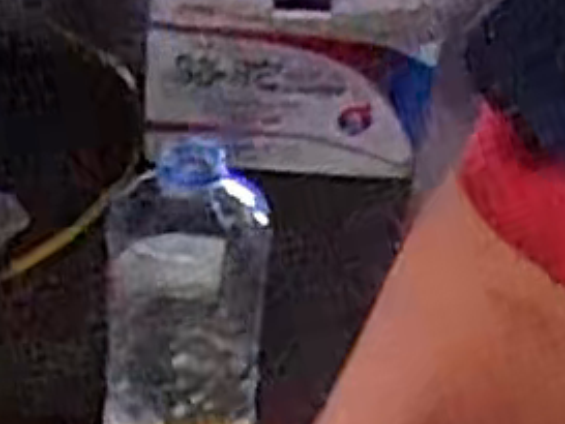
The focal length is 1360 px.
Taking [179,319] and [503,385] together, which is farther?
[179,319]

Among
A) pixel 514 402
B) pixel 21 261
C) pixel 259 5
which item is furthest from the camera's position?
pixel 259 5

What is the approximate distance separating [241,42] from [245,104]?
0.182 ft

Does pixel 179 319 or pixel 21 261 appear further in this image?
pixel 21 261

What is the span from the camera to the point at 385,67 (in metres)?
1.19

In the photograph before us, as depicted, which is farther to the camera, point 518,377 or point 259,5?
point 259,5

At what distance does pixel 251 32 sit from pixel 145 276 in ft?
1.18

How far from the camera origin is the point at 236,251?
0.89m

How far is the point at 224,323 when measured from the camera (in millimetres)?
926

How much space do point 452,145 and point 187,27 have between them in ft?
0.92

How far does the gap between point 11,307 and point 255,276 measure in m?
0.26

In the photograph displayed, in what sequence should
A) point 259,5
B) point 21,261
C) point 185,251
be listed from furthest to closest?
point 259,5 > point 21,261 > point 185,251

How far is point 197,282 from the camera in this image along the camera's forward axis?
0.90 meters

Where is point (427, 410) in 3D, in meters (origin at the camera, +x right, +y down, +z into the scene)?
(0.036, 0.050, 0.341)

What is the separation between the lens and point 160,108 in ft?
3.81

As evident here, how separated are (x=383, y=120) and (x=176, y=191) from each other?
41.9 centimetres

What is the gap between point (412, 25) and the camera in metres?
1.16

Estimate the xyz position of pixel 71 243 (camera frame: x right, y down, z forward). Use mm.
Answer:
(-171, 25, 1091)

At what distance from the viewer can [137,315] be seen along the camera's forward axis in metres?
0.90

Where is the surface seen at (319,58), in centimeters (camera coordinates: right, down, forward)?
(3.2, -13.2, 118.2)

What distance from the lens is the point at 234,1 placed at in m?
1.17

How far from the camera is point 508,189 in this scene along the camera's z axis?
355mm

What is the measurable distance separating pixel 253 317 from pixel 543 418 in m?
0.60
